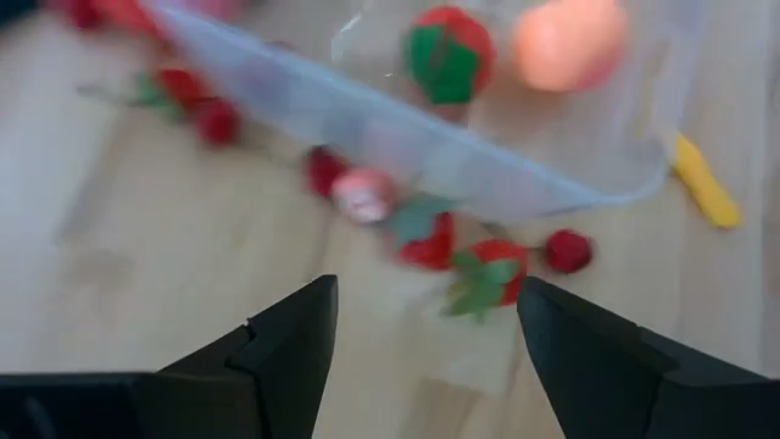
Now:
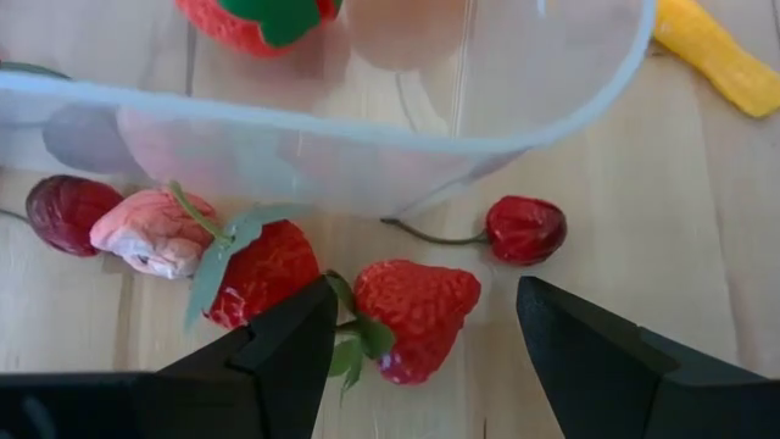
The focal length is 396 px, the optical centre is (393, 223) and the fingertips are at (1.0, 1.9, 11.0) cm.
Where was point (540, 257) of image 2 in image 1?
[574, 270]
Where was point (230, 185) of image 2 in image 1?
[413, 175]
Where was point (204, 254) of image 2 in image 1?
[398, 212]
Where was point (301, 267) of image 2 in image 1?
[449, 238]
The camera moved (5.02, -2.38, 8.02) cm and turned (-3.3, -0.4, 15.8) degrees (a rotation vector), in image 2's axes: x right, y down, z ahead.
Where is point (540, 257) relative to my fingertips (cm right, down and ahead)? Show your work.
Same point in image 1: (574, 270)
Lens distortion: small
With the camera's turn undone = (574, 270) rotated by (3.3, 0.4, -15.8) degrees = (580, 196)
Disparity in y = 196 - 257 = -61 px
Pixels from centre = 196 - 223 = -27 px
Depth = (focal length * move down - pixels from centre * move ahead) / disparity = (396 * (-2.38) - (-27) * 8.02) / (-61) = (-942.48 - (-216.54)) / (-61) = -725.94 / (-61) = 11.9 cm
Right of the camera = (x - centre x) * depth / focal length = (540 - 393) * 11.9 / 396 = 4.4 cm
Down from the camera = (y - centre y) * depth / focal length = (257 - 223) * 11.9 / 396 = 1.0 cm
From the fingertips = (right, down, depth) - fingertips = (4.4, 1.0, 11.9) - (1.0, 1.9, 11.0) = (3.4, -0.9, 0.9) cm
Would closing now pinch that exact spot? maybe
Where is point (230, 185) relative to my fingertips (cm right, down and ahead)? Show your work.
Same point in image 1: (413, 175)
Lens distortion: small
With the camera's turn undone = (413, 175) rotated by (3.3, 0.4, -15.8) degrees = (399, 148)
Disparity in x = 399 - 230 = 169 px
Pixels from centre = 399 - 393 = 6 px
Depth = (focal length * move right - pixels from centre * move ahead) / disparity = (396 * 5.02 - 6 * 8.02) / 169 = (1987.92 - 48.12) / 169 = 1939.8 / 169 = 11.5 cm
Right of the camera = (x - centre x) * depth / focal length = (230 - 393) * 11.5 / 396 = -4.7 cm
Down from the camera = (y - centre y) * depth / focal length = (185 - 223) * 11.5 / 396 = -1.1 cm
From the fingertips = (right, down, depth) - fingertips = (-4.7, -1.1, 11.5) - (1.0, 1.9, 11.0) = (-5.7, -3.0, 0.5) cm
Would closing now pinch that exact spot? no
